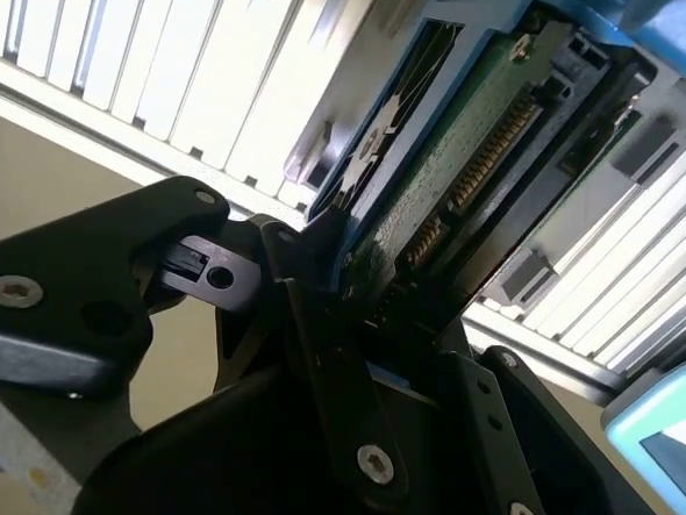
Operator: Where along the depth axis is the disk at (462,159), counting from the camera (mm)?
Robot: around 101 mm
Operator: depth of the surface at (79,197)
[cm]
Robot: around 33.1 cm
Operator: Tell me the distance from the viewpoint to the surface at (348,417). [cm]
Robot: around 7.2 cm
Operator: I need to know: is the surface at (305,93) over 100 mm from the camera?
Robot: yes
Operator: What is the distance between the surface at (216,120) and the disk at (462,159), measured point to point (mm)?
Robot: around 236 mm
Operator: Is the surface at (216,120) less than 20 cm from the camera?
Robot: no
